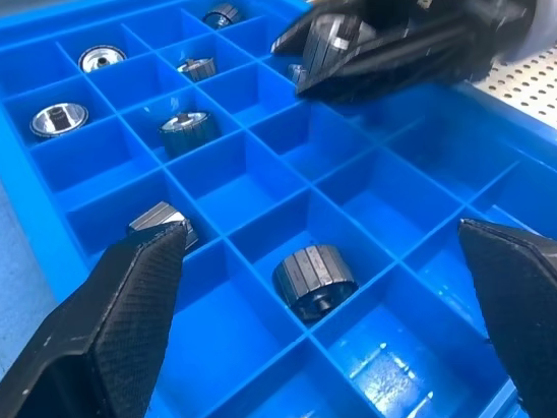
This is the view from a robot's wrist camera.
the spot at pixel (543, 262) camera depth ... 73 mm
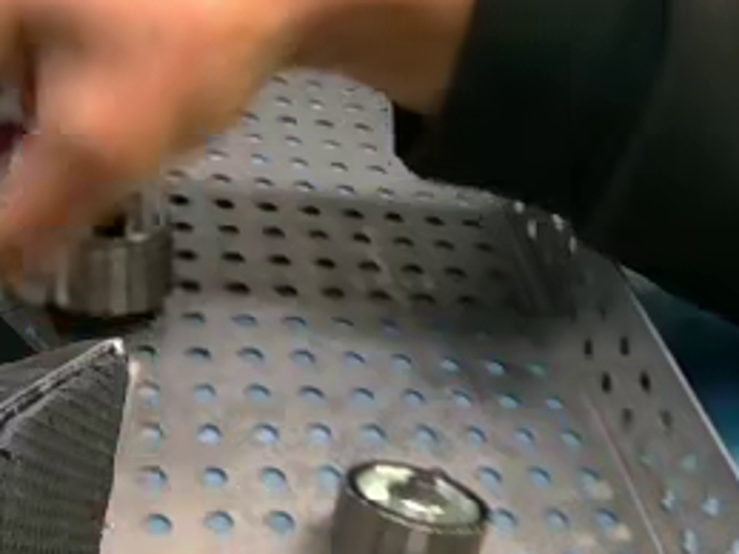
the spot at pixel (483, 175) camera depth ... 328 mm
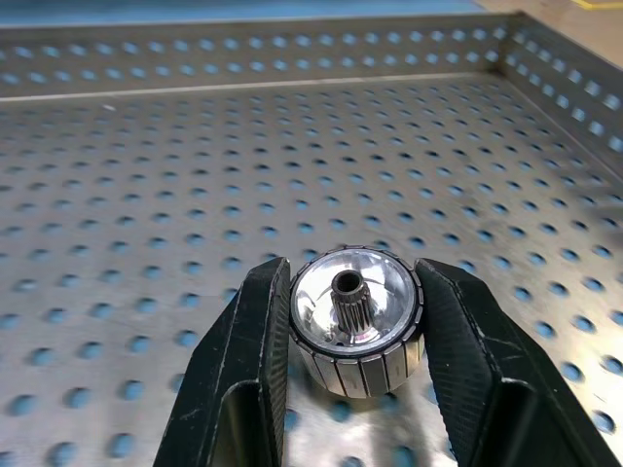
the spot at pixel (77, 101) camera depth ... 248 mm
